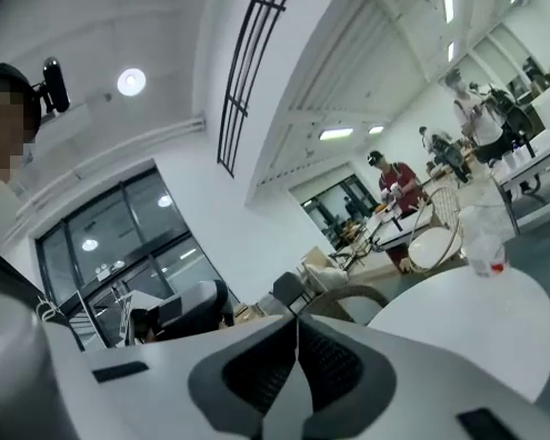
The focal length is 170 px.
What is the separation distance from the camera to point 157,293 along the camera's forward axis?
8.511 ft

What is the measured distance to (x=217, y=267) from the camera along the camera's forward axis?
3007 mm

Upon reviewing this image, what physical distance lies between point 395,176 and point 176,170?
4.003 m

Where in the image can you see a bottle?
(488, 239)

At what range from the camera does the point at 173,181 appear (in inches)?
131.70

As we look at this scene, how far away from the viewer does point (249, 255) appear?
3.215 meters

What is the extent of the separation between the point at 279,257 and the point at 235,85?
3.145 metres

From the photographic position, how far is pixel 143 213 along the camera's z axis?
3.110 meters

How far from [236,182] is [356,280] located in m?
2.899

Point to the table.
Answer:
(479,321)

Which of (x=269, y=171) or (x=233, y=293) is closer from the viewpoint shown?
(x=233, y=293)

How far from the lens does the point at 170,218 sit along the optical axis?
3250 mm

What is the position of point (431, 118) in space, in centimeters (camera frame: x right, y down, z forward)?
(455.0, -322.9, 338.6)

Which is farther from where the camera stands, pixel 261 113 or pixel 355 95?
pixel 355 95

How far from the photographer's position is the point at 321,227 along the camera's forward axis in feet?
14.604

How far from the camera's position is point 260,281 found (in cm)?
306.6

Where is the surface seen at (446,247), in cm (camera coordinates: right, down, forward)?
(94.2, 13.6, 64.4)

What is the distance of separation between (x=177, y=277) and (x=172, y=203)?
4.981 feet

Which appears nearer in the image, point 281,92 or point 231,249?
point 281,92
